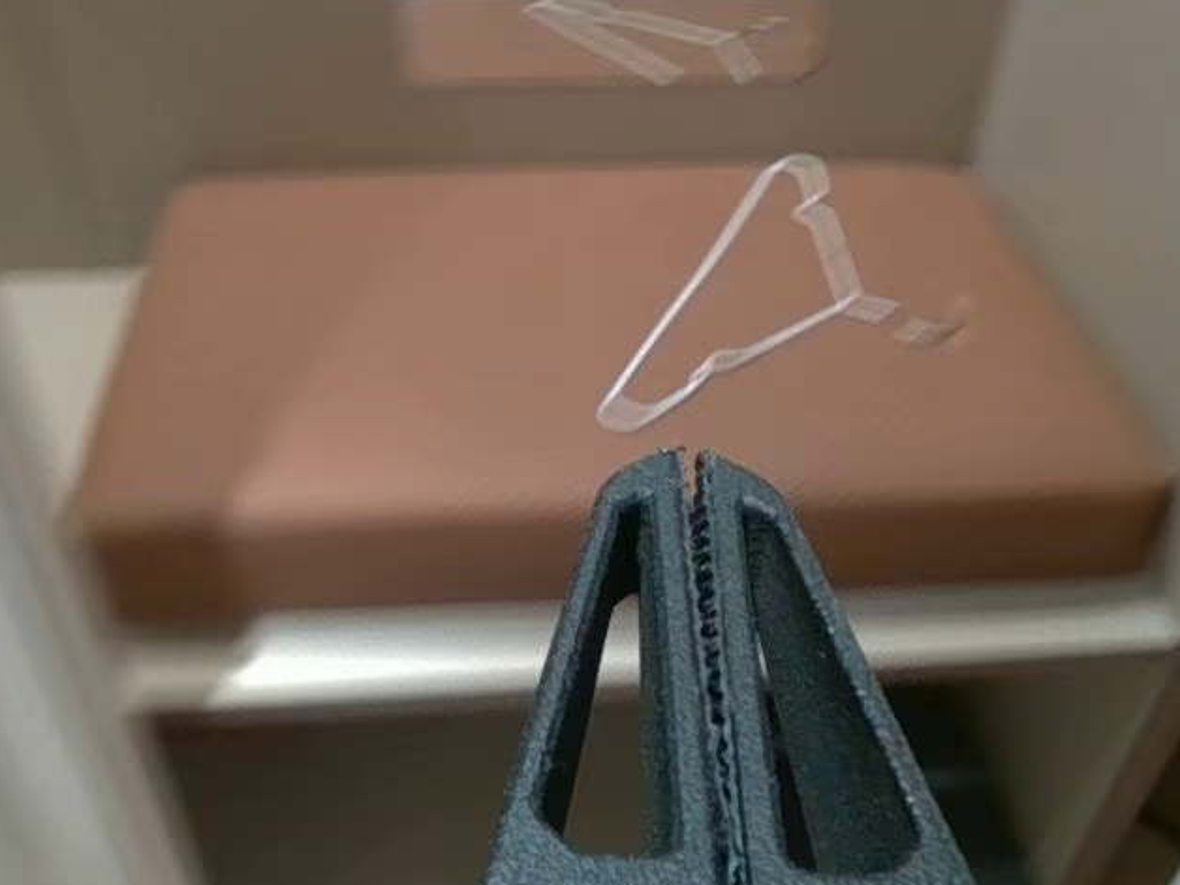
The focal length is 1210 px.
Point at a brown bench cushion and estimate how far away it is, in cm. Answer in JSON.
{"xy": [416, 365], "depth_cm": 80.1}
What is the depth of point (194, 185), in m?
0.971
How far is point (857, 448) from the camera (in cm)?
75.0
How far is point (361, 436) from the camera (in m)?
0.750
